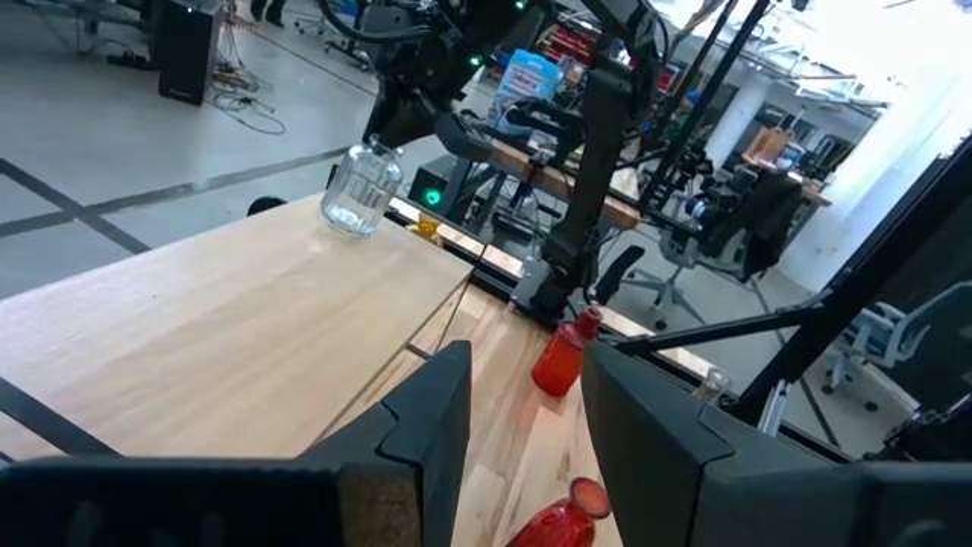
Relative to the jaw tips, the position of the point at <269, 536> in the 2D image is lower.
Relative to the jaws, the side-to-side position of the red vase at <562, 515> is 0.05 metres right.
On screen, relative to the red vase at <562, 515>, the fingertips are higher.
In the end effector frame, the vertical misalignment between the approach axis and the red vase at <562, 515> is 0.26 metres down.
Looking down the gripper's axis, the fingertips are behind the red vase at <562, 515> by 0.21 metres.
